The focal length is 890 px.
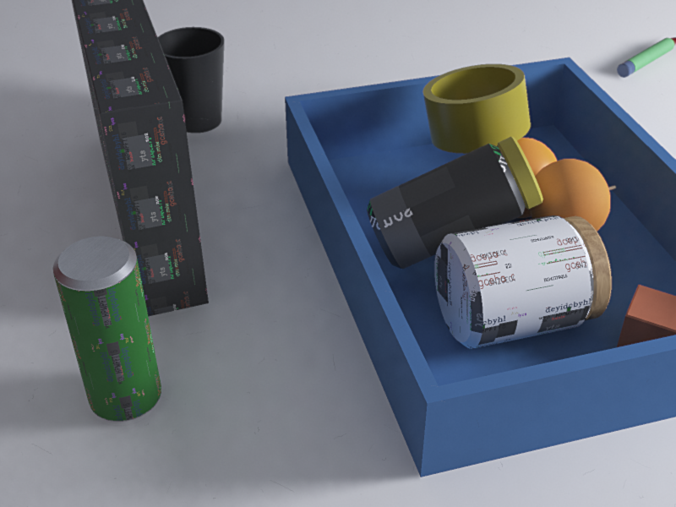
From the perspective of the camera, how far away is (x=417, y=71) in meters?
1.048

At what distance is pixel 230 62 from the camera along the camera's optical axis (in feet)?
3.500

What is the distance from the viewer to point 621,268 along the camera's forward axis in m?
0.765

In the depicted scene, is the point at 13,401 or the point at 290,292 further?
the point at 290,292

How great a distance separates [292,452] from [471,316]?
0.160 metres

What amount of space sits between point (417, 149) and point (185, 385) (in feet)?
1.230

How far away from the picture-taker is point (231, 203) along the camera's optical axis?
2.774 feet

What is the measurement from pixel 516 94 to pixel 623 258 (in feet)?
0.561

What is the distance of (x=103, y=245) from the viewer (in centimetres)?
58.2

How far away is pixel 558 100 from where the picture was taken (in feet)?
3.046

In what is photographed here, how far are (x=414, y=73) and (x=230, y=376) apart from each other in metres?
0.511

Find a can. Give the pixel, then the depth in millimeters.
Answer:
[109, 326], 577 millimeters

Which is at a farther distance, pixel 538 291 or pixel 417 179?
pixel 417 179

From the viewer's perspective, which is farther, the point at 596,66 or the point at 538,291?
the point at 596,66

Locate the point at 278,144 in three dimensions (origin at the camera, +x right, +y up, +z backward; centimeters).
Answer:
(-6.2, 11.4, -92.6)

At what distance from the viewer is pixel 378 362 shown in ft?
2.180

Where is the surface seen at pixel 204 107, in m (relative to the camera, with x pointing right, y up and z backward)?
(-0.139, 0.151, -0.923)

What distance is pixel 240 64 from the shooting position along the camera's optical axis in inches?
41.86

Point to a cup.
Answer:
[197, 73]
